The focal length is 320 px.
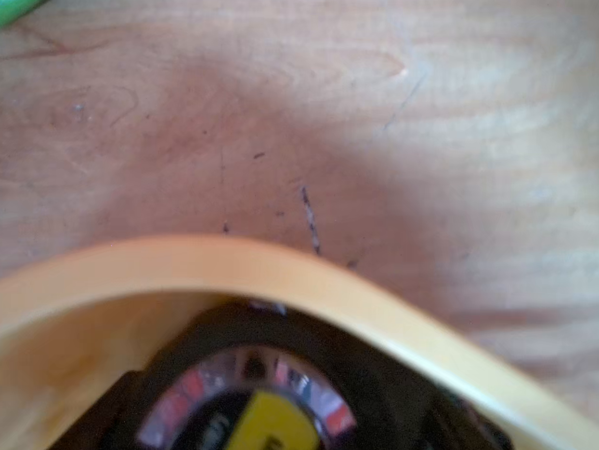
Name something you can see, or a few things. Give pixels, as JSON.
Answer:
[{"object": "tape measure", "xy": [253, 428]}]

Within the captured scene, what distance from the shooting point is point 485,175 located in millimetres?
116

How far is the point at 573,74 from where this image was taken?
12.0cm

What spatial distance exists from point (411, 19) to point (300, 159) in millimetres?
59

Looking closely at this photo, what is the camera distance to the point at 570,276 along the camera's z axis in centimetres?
12.1

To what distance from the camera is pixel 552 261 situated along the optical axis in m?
0.12

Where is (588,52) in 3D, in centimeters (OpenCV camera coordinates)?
(10.0, -5.7, 12.1)

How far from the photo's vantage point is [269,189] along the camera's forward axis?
0.343ft

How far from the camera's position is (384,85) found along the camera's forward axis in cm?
11.0

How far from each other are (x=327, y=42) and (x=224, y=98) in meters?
0.04

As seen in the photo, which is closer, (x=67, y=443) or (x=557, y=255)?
(x=67, y=443)

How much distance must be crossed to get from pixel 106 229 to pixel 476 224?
12.1 centimetres

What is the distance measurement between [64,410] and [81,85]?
94 millimetres

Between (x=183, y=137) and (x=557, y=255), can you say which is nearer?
(x=183, y=137)

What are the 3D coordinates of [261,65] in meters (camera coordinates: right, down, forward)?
(-0.013, -0.049, 0.103)

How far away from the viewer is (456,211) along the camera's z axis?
114mm

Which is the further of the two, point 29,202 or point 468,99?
point 468,99

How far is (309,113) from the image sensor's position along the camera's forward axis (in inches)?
4.17
